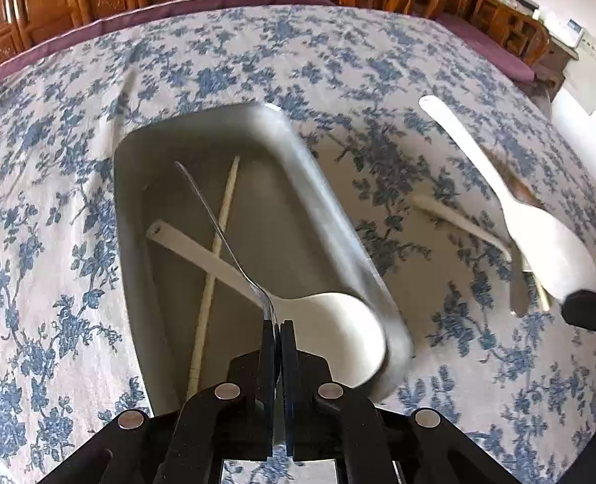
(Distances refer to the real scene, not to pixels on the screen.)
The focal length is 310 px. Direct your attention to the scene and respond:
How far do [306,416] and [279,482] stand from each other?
112 mm

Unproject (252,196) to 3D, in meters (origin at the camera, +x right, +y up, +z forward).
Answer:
(-0.033, 0.034, 0.227)

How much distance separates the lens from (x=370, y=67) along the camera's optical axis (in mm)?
364

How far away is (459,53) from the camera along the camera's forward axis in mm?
477

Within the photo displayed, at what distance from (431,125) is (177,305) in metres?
0.314

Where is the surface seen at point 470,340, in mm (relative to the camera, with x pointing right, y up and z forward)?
(127, -70, 192)

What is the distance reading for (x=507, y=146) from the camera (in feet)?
1.065

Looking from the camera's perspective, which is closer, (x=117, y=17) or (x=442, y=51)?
(x=442, y=51)

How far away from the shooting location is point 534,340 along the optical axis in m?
0.197

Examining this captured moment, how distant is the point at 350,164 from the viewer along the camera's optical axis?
0.854ft

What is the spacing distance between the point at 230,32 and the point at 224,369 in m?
0.454

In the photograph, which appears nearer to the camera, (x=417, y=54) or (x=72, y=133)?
(x=72, y=133)

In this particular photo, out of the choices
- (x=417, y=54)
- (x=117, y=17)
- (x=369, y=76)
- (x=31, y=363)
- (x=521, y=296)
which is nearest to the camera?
(x=31, y=363)

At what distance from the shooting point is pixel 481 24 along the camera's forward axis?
1.010 metres

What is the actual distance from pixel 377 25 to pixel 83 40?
2.681ft

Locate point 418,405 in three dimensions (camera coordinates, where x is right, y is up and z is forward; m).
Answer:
(0.078, -0.103, 0.167)

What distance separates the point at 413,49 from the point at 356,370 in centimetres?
51.7

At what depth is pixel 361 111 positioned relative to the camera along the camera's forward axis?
0.304 metres

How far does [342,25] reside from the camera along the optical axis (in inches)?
17.43

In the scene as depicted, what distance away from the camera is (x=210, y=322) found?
0.586 ft

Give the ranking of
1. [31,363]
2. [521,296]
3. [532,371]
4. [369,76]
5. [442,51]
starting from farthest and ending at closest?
[442,51]
[369,76]
[521,296]
[532,371]
[31,363]

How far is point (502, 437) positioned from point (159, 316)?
256 millimetres

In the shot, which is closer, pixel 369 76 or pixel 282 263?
pixel 282 263
